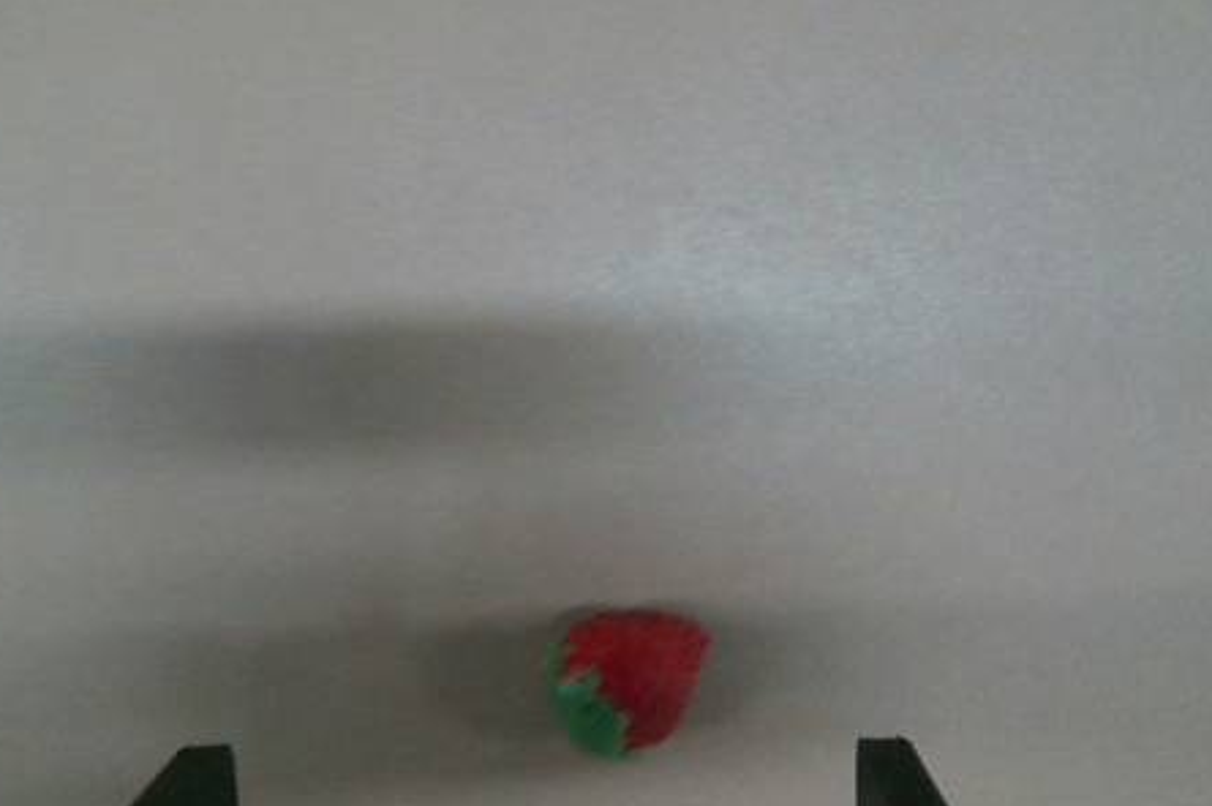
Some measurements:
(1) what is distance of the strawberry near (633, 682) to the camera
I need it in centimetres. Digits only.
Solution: 22
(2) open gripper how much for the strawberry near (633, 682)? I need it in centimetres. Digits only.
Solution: 3
